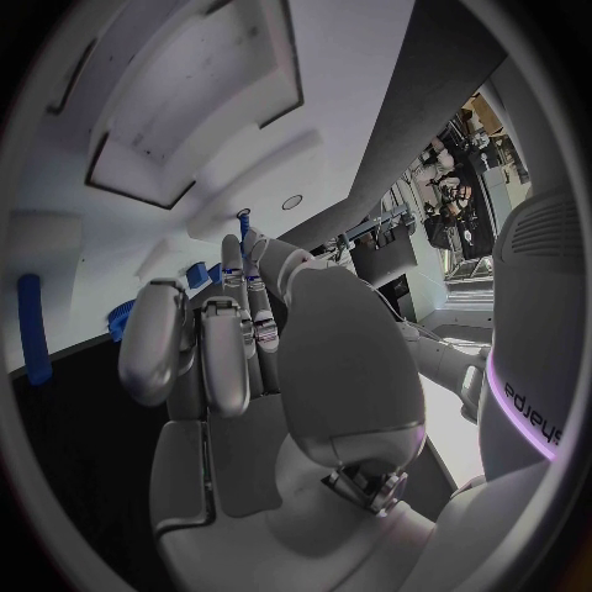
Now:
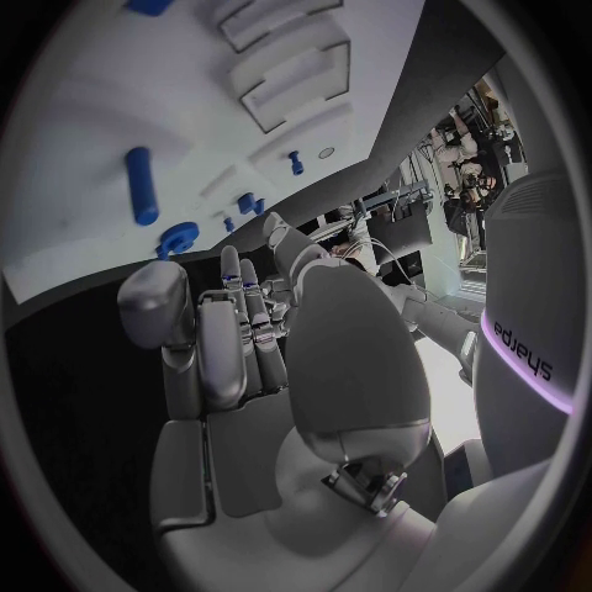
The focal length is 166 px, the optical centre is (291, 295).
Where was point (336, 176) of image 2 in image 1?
[311, 221]
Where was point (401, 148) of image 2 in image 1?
[385, 180]
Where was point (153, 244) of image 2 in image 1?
[104, 321]
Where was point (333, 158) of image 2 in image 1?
[302, 206]
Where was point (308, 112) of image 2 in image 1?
[250, 153]
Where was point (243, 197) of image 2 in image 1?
[191, 269]
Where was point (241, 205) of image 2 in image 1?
[189, 279]
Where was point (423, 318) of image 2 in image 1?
[418, 357]
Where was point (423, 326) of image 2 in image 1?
[418, 366]
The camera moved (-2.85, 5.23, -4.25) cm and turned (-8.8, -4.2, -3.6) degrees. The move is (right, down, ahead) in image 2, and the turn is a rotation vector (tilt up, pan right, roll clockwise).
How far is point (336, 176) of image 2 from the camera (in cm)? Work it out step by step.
Same point in image 1: (311, 221)
Lens distortion: too large to triangulate
Estimated depth ~ 31.2 cm
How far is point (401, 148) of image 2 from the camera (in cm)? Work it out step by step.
Same point in image 1: (385, 180)
Lens distortion: too large to triangulate
Estimated depth ~ 23.8 cm
